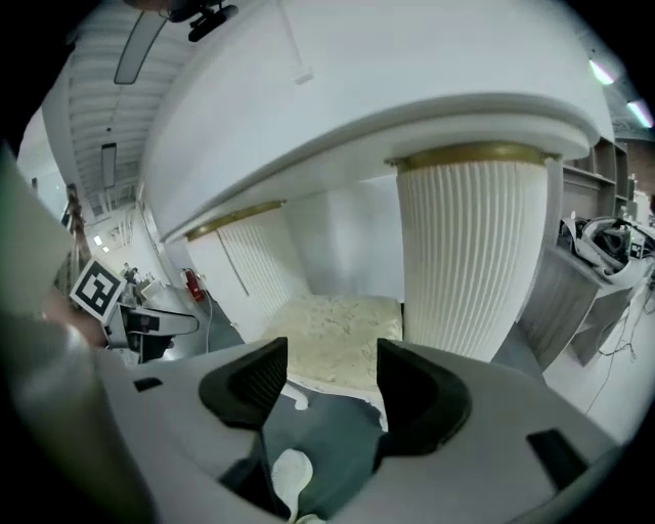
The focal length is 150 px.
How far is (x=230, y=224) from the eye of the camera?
39.0cm

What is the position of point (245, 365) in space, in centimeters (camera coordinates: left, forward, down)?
(4.2, 6.3, 5.3)

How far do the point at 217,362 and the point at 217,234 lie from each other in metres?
0.426

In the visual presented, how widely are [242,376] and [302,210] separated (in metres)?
0.743

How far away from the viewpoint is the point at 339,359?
0.856ft

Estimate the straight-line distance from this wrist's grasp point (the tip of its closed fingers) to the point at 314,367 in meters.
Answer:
0.215

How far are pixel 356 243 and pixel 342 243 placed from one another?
0.073 m

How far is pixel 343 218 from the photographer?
0.713 meters

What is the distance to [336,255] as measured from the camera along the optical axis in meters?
0.824

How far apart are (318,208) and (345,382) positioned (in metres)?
0.674

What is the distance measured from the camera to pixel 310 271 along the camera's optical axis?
0.916 meters

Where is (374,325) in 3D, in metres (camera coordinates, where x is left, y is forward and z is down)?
(-0.097, 0.310, 0.141)

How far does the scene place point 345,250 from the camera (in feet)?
2.611

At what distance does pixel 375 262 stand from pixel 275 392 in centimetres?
76.6

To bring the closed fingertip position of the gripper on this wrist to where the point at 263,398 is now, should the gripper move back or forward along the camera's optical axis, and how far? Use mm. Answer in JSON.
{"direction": "back", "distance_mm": 36}

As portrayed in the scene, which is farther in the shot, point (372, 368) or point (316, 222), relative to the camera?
point (316, 222)

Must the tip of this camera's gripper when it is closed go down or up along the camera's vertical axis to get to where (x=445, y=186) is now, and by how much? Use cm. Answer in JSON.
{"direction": "up", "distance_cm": 14.0}

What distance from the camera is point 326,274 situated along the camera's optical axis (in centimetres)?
90.3

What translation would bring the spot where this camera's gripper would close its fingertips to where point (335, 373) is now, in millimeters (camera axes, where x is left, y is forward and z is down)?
(-18, 135, 149)

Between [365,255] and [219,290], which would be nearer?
[219,290]

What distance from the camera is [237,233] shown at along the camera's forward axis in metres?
0.410

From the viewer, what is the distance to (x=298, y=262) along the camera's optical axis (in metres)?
0.637

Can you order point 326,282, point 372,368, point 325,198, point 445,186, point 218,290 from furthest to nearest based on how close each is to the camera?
point 326,282 → point 325,198 → point 218,290 → point 372,368 → point 445,186

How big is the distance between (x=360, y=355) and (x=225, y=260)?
43.9 cm

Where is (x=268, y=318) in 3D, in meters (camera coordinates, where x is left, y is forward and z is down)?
(0.223, 0.532, 0.217)

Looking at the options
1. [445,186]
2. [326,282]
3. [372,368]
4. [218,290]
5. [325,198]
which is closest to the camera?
[445,186]
